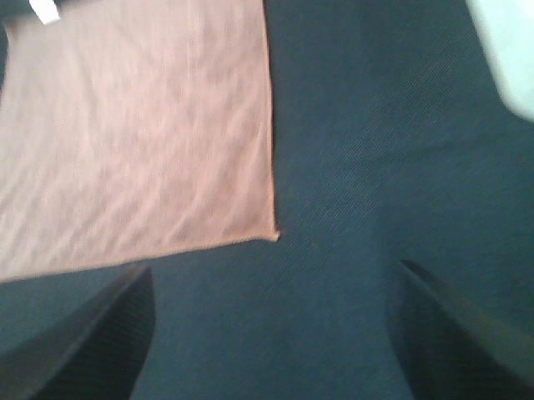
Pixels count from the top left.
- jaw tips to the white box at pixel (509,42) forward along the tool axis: 21.8 cm
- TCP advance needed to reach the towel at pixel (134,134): 29.3 cm
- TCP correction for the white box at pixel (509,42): 18.0 cm right, 6.0 cm up
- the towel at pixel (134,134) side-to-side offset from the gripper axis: 12.1 cm left
